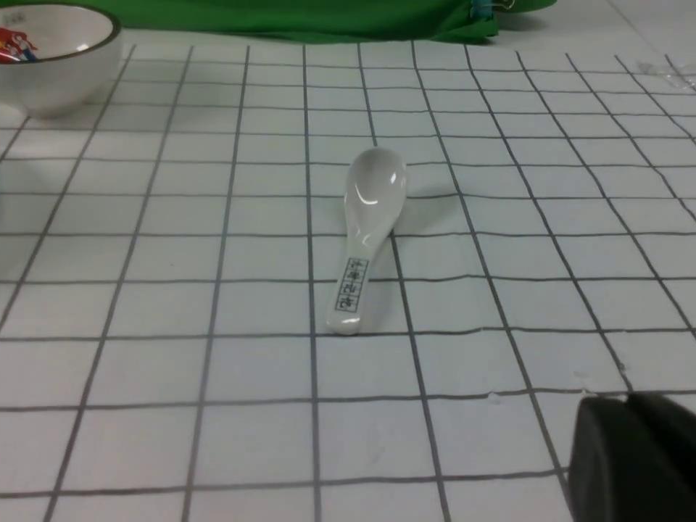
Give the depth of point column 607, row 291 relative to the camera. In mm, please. The distance from the camera to point column 607, row 291 is 352 mm.
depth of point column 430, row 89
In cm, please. Measured from the camera, point column 430, row 89 is 54.4 cm away.
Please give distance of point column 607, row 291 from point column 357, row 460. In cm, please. The distance separating point column 607, row 291 and point column 357, row 460 is roughly 17.5 cm.
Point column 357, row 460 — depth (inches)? From the viewpoint of this photo, point column 357, row 460 is 10.4 in away.
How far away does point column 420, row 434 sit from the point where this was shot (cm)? Measured from the camera, point column 420, row 434 is 27.5 cm away.
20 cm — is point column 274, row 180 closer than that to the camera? No.
